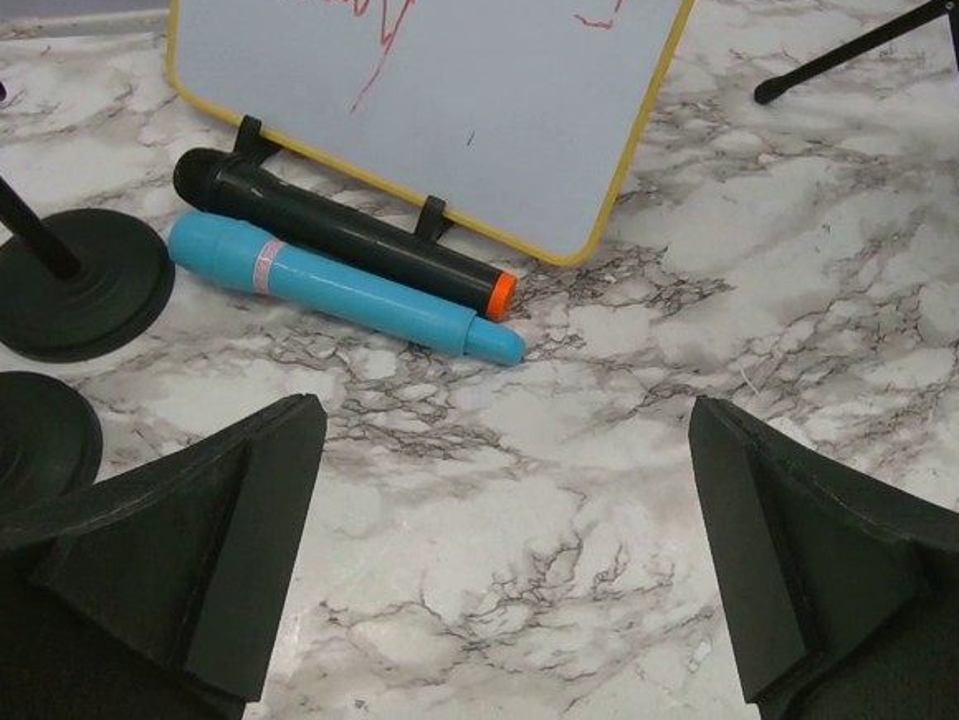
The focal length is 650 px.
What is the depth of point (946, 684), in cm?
6.1
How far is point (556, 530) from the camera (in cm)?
38.0
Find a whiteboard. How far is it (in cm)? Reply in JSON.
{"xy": [475, 67], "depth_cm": 41.0}
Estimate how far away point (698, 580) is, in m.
0.374
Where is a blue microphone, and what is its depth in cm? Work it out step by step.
Location: (222, 249)
Edge pixels: (173, 230), (517, 363)
Size in the image = √((517 - 173)² + (363 - 230)²) = 369 px
Actual size ≈ 23.2 cm
Distance = focal length · actual size / size in the image = 650 · 23.2 / 369 = 40.9 cm
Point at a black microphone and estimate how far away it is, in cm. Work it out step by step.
Location: (222, 182)
Edge pixels: (175, 166), (513, 292)
Size in the image = √((513 - 175)² + (292 - 166)²) = 361 px
Actual size ≈ 24.1 cm
Distance = focal length · actual size / size in the image = 650 · 24.1 / 361 = 43.4 cm
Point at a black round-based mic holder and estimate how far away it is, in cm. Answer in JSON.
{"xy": [78, 315], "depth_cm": 40.0}
